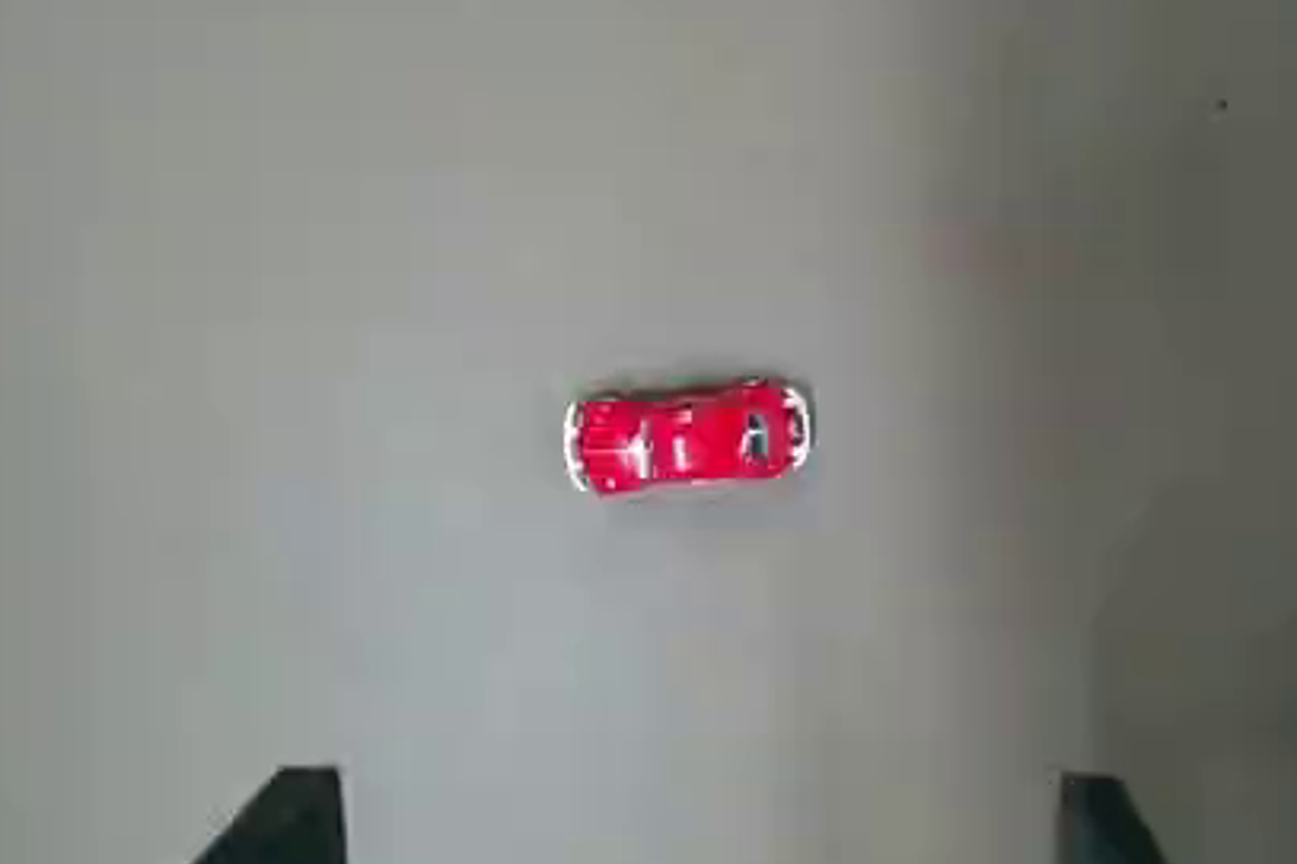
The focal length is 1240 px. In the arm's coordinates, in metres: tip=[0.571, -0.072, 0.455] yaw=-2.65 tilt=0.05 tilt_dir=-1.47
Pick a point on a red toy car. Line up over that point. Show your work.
Red toy car: at (744, 432)
Where the gripper would land: (754, 429)
Offset right in the picture ≈ -0.005 m
Offset up in the picture ≈ -0.002 m
Picture right, in the arm's axes = (cos(yaw), sin(yaw)) = (cos(-2.65), sin(-2.65)) = (-0.882, -0.472)
Picture up, in the arm's axes = (-sin(yaw), cos(yaw)) = (0.472, -0.882)
Move = offset right · picture right + offset up · picture up = -0.005 · (-0.882, -0.472) + (-0.002) · (0.472, -0.882) = (0.003, 0.004) m
New position = tip + move = (0.571, -0.072) + (0.003, 0.004) = (0.574, -0.068) m
Distance to move = √(0.003² + 0.004²) = 0.005 m
Lined up already (within 0.02 m)? 0.005 < 0.02, so yes
